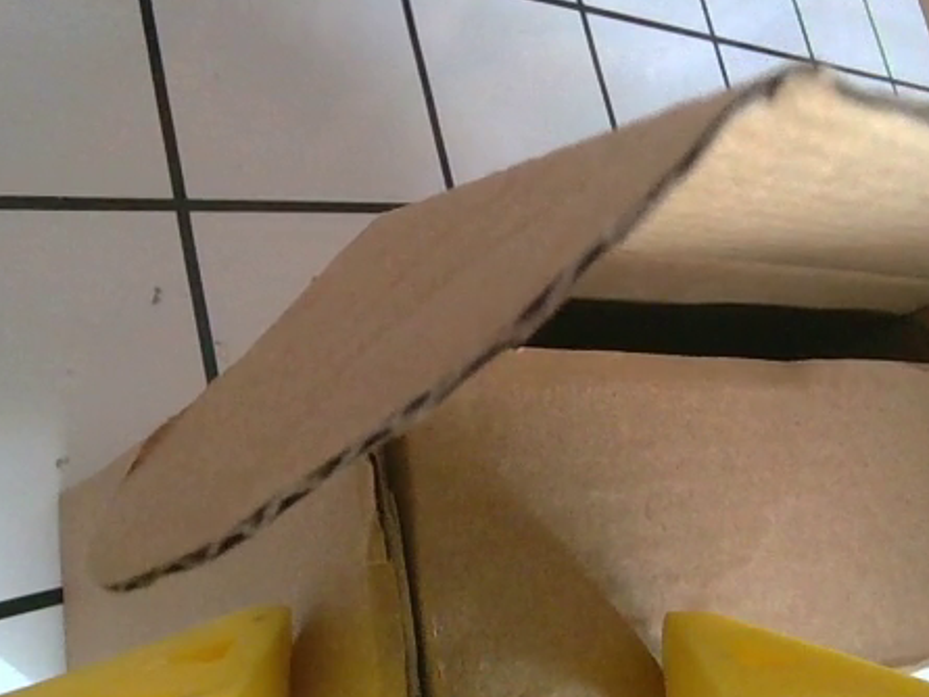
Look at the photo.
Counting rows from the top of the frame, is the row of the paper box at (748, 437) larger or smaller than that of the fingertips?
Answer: Smaller
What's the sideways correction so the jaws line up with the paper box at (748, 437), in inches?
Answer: Right 1.4 in
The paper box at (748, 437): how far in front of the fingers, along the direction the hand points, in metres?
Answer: 0.025 m
